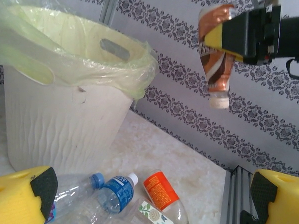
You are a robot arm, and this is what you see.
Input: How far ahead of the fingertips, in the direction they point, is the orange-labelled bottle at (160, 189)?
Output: approx. 241 millimetres
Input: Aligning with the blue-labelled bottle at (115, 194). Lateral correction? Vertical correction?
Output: 73 millimetres left; 251 millimetres down
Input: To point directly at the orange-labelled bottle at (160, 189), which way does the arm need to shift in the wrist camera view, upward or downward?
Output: down
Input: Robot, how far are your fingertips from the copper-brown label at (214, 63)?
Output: approx. 261 millimetres
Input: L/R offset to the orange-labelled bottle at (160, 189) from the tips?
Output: 16 millimetres right
